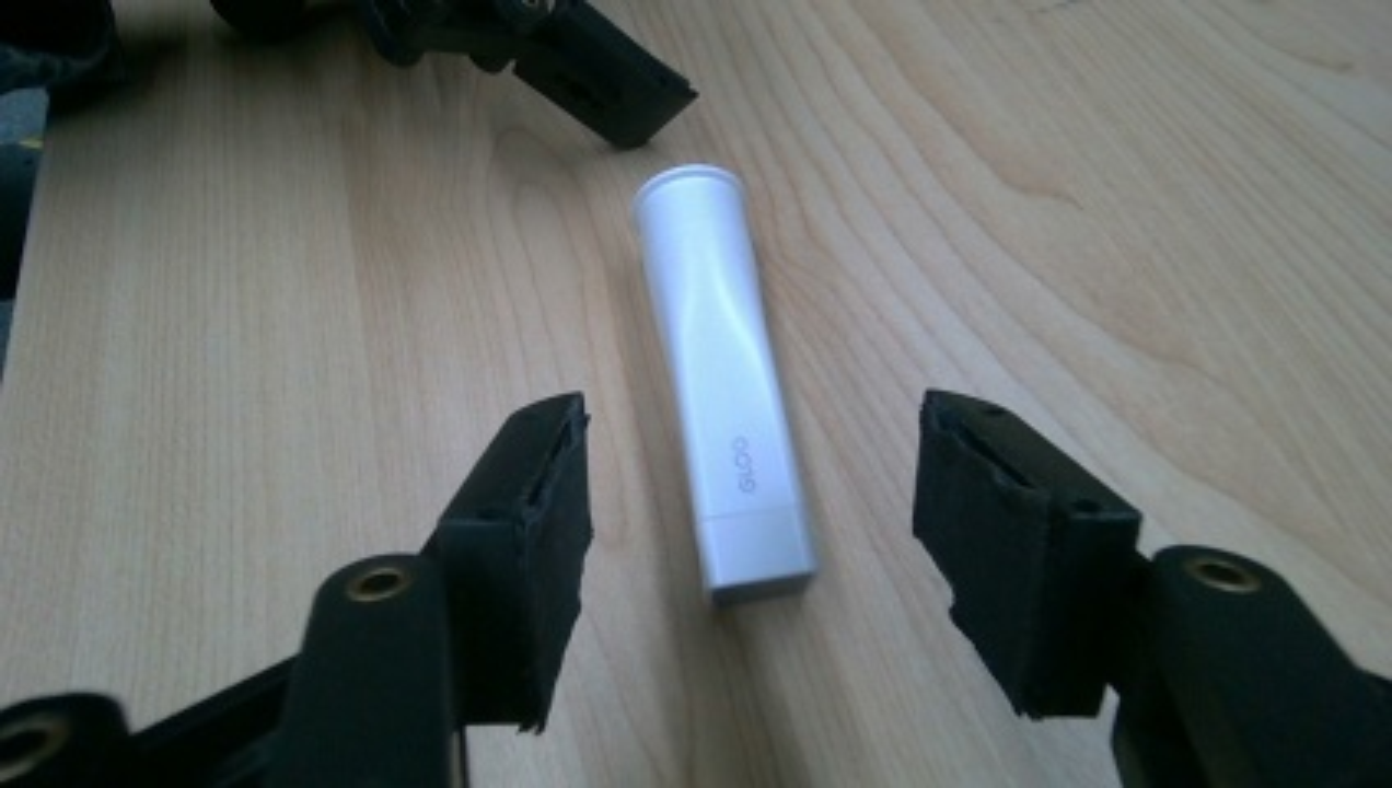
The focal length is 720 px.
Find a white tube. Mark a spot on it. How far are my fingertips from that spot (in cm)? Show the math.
Where the fingertips would meet: pixel (751, 435), depth ≈ 11.2 cm
White tube: pixel (723, 395), depth ≈ 13.1 cm
Forward = object depth − fingertip depth = 13.1 − 11.2 = 1.9 cm
Right of the fingertips ≈ -0.4 cm
Down from the fingertips ≈ -0.6 cm
Total distance = √(forward² + right² + down²) = √(1.9² + (-0.4)² + (-0.6)²) = 2.0 cm
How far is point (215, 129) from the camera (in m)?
0.201
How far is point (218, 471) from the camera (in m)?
0.150
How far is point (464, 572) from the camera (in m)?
0.069
